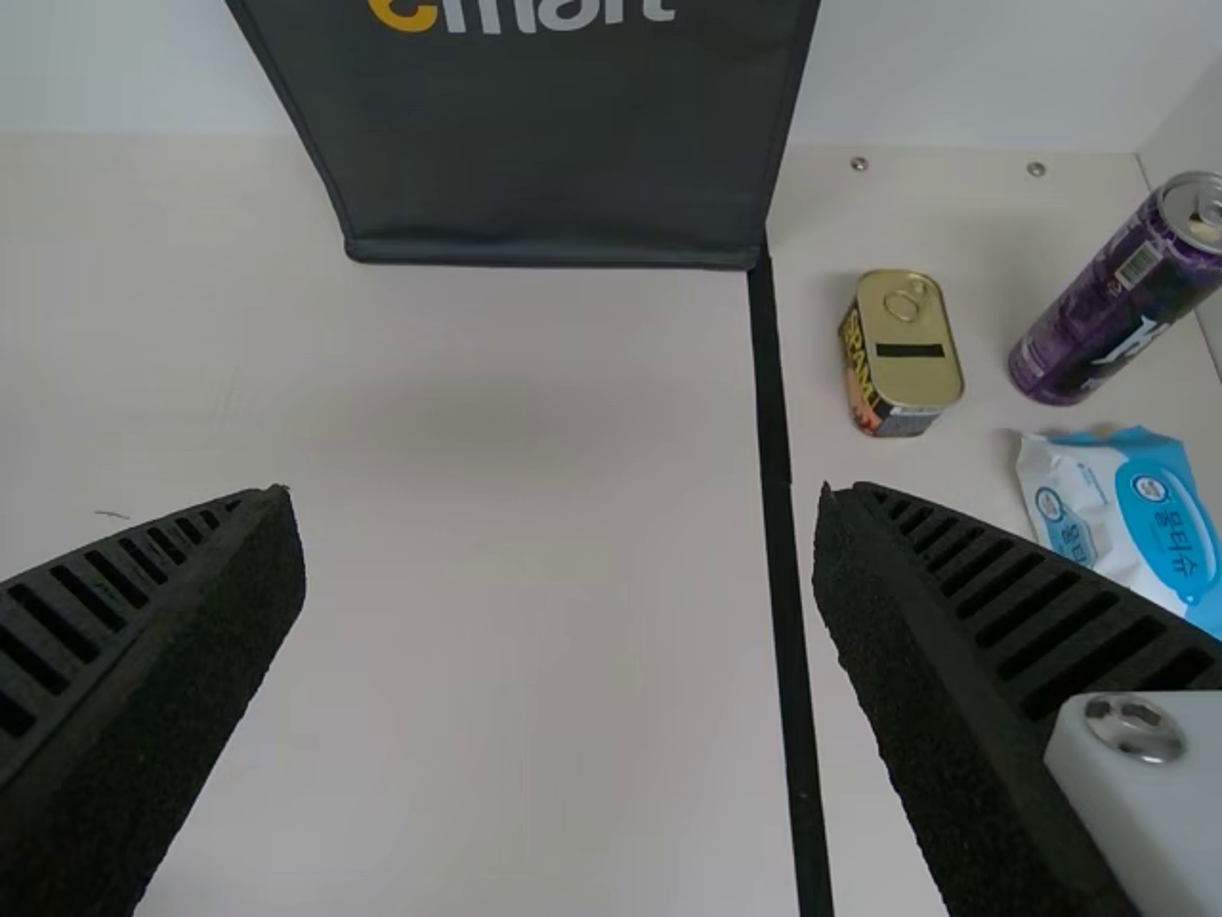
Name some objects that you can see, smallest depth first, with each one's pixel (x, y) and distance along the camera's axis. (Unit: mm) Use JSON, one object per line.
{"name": "purple beverage can", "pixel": [1165, 260], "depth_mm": 376}
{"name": "blue white wipes pack", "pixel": [1125, 505], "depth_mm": 411}
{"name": "black emart bag", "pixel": [537, 132], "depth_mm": 445}
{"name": "gold tin can", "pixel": [904, 369], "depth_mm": 454}

